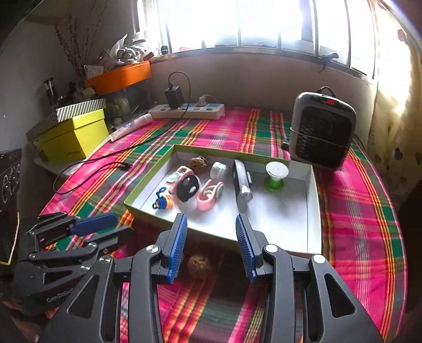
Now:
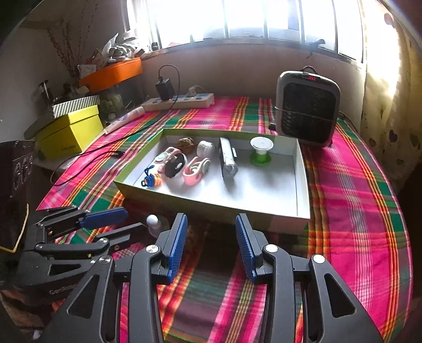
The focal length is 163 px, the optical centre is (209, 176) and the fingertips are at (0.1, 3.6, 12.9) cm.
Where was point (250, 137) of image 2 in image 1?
[265, 161]
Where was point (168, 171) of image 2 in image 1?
[181, 193]
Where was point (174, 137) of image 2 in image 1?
[185, 154]
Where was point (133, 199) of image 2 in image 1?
[144, 221]
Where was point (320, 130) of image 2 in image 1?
[333, 154]
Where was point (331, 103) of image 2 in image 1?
[347, 128]
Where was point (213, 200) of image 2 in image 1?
[228, 232]
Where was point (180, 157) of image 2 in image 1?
[193, 180]
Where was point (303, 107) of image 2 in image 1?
[319, 132]
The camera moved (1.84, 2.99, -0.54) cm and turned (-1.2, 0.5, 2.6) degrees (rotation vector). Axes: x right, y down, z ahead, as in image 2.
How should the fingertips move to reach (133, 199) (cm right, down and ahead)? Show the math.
Same point in image 1: (144, 221)
Lens distortion: too large to triangulate
Depth ≈ 20.8 cm
Right of the camera ≈ -10.7 cm
Down from the camera ≈ 3.1 cm
From the fingertips = (right, down, depth) − fingertips = (-10.7, 3.1, 20.8) − (0.1, 3.6, 12.9) = (-10.8, -0.5, 7.9) cm
Is that point where the fingertips would close? no
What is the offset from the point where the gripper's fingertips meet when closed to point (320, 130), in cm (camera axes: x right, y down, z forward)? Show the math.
Same point in image 1: (333, 154)
Lens distortion: too large to triangulate
Depth ≈ 22.4 cm
Right of the camera ≈ 19.1 cm
Down from the camera ≈ -8.0 cm
From the fingertips = (right, down, depth) − fingertips = (19.1, -8.0, 22.4) − (0.1, 3.6, 12.9) = (19.0, -11.6, 9.5) cm
Is that point where the fingertips would close? no
